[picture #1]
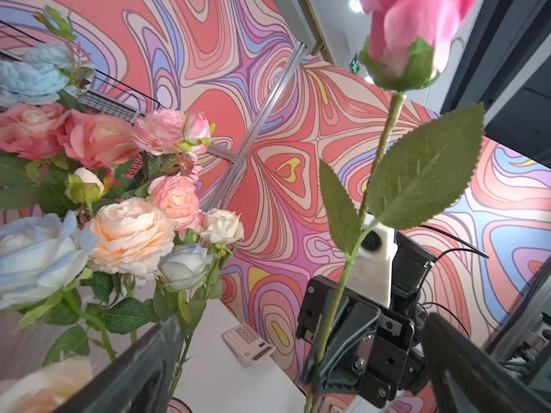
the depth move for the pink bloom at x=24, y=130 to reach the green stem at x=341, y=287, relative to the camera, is closer
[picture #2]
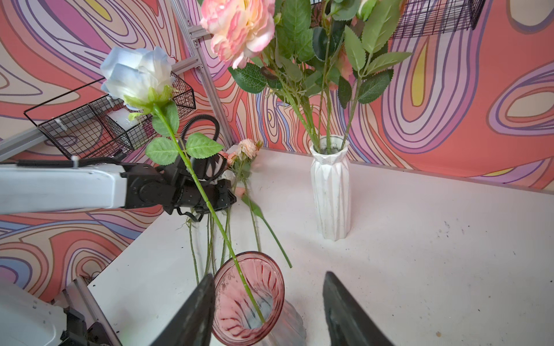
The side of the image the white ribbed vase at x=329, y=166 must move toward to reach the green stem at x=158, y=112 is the left.
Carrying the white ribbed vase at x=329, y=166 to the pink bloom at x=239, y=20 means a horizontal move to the left in the frame.
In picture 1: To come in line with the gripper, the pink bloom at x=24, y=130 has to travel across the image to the right.
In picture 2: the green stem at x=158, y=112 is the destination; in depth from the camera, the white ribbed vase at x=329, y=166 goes closer
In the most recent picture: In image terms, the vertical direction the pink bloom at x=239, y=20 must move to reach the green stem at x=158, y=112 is down.
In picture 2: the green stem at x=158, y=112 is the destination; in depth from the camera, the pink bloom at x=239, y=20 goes farther
